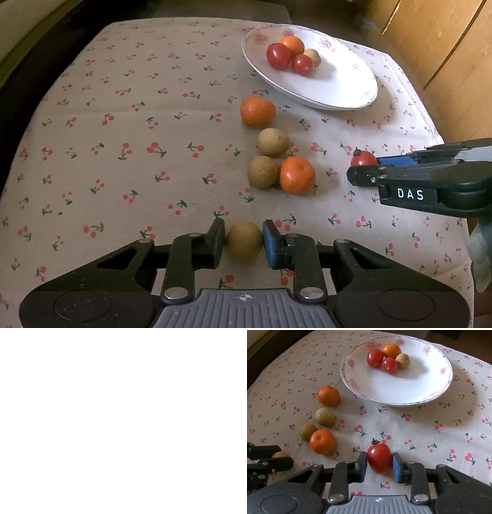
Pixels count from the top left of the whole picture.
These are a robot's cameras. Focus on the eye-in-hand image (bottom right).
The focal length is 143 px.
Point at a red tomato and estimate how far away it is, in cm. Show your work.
Pixel: (379, 458)
Edge pixels: (374, 470), (386, 444)
Size in the image = √((386 − 374)² + (470 − 444)²) = 29 px
Actual size ≈ 3.0 cm
Distance from the camera = focal length × actual size / size in the image = 143 × 3.0 / 29 = 14.8 cm
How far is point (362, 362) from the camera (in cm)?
25.0
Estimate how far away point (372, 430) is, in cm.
19.8
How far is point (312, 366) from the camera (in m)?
0.28
